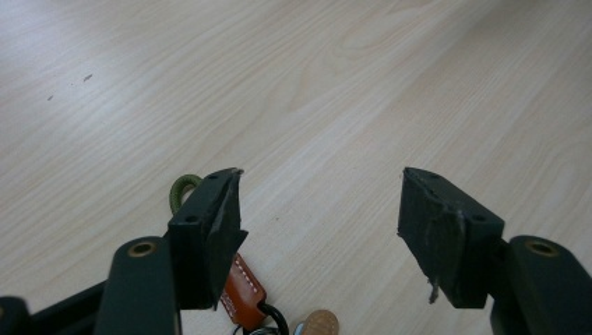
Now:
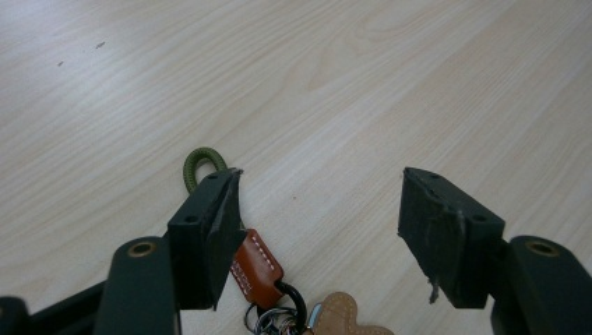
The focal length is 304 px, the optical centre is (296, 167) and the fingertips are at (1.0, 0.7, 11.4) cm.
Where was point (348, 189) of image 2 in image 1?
[328, 207]
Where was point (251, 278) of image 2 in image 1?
[236, 301]
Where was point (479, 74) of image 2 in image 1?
[454, 86]
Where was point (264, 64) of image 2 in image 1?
[246, 88]
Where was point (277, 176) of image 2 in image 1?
[260, 198]
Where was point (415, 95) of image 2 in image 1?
[392, 111]
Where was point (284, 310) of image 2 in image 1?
[268, 330]
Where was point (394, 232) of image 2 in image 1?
[373, 248]
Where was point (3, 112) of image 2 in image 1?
out of view
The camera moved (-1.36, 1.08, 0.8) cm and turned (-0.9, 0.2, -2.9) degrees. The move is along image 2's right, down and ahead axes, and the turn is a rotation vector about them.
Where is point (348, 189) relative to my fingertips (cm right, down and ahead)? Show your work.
Same point in image 1: (328, 207)
Lens distortion: small
Without the rotation = (328, 207) rotated by (0.9, -0.2, 2.9) degrees = (325, 204)
Disparity in x = 325 - 348 = -23 px
Pixels from centre = 325 - 296 = 29 px
Depth = (focal length * move right - pixels from centre * move ahead) / disparity = (304 * (-1.36) - 29 * 0.8) / (-23) = (-413.44 - 23.2) / (-23) = -436.64 / (-23) = 19.0 cm
Right of the camera = (x - centre x) * depth / focal length = (348 - 296) * 19.0 / 304 = 3.2 cm
Down from the camera = (y - centre y) * depth / focal length = (189 - 167) * 19.0 / 304 = 1.4 cm
From the fingertips = (right, down, depth) - fingertips = (3.2, 1.4, 19.0) - (1.0, 0.7, 11.4) = (2.2, 0.7, 7.6) cm
Between the fingers? no
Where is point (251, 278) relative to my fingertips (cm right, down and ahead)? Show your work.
Same point in image 1: (236, 301)
Lens distortion: small
Without the rotation = (236, 301) rotated by (0.9, -0.2, 2.9) degrees = (229, 292)
Disparity in x = 229 - 251 = -22 px
Pixels from centre = 229 - 296 = -67 px
Depth = (focal length * move right - pixels from centre * move ahead) / disparity = (304 * (-1.36) - (-67) * 0.8) / (-22) = (-413.44 - (-53.6)) / (-22) = -359.84 / (-22) = 16.4 cm
Right of the camera = (x - centre x) * depth / focal length = (251 - 296) * 16.4 / 304 = -2.4 cm
Down from the camera = (y - centre y) * depth / focal length = (278 - 167) * 16.4 / 304 = 6.0 cm
From the fingertips = (right, down, depth) - fingertips = (-2.4, 6.0, 16.4) - (1.0, 0.7, 11.4) = (-3.4, 5.3, 5.0) cm
Between the fingers? no
